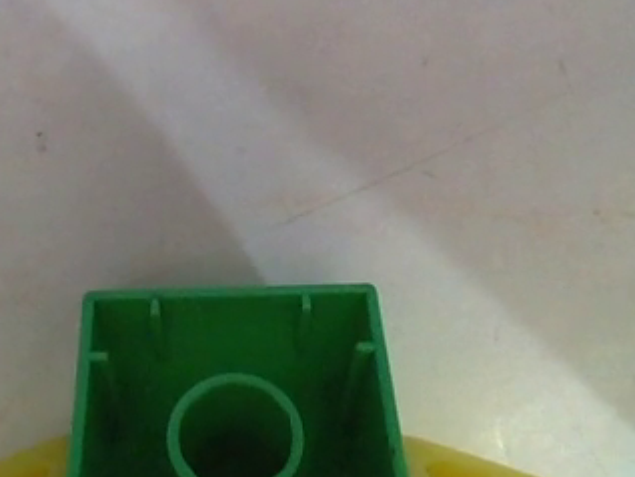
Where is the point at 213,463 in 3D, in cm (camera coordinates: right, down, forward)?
(-1.2, 2.5, 9.0)

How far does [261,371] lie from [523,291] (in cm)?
3.5

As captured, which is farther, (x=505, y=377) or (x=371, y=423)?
(x=505, y=377)

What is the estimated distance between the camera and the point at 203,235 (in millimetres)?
92

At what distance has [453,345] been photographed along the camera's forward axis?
0.10 meters

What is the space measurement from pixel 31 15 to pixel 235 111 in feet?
0.08

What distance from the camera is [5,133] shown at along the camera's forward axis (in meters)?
0.09

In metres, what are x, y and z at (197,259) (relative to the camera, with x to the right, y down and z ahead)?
(-0.014, 0.002, 0.093)

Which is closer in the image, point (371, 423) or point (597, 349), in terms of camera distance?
point (371, 423)

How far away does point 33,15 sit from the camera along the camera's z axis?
0.09 metres

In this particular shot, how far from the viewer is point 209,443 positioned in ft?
0.28

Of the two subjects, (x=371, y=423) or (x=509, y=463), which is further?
(x=509, y=463)

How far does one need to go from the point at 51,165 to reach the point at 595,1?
0.222 feet

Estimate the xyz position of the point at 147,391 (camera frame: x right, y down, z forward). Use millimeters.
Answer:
(-19, 17, 88)

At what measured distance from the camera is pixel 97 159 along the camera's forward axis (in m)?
0.09

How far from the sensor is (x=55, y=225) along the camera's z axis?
0.09 metres

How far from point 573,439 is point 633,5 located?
0.05 meters

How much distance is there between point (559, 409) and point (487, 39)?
4.7cm

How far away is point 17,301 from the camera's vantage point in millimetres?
90

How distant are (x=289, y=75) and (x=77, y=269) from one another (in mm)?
34

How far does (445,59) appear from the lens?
0.310 ft
